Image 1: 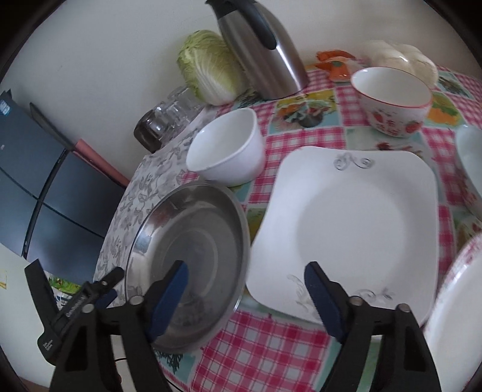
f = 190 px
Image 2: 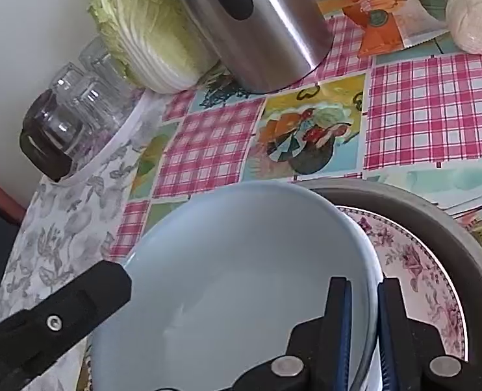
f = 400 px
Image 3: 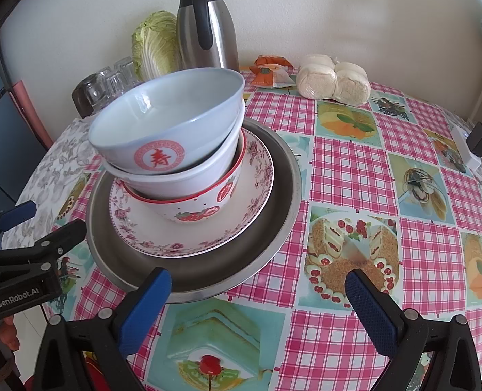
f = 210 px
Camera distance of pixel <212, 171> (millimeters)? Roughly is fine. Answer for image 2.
409 mm
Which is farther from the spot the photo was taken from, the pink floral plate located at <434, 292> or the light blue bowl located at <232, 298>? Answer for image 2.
the pink floral plate
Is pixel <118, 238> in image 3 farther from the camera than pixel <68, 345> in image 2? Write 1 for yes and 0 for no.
1
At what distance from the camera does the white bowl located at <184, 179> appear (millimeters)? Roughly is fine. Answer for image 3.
119 mm
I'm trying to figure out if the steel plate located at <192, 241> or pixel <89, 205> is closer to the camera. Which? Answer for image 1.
the steel plate located at <192, 241>
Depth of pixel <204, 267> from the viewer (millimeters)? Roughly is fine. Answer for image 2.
167 mm
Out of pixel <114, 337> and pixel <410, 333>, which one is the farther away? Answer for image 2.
pixel <114, 337>
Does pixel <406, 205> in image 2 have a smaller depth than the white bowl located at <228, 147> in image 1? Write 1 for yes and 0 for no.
1
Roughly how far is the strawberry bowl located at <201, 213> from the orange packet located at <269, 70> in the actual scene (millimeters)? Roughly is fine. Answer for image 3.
351 mm
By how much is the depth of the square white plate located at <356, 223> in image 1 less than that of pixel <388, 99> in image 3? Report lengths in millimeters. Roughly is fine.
220 mm
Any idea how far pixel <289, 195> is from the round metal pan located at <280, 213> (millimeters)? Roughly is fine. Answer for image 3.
19 mm
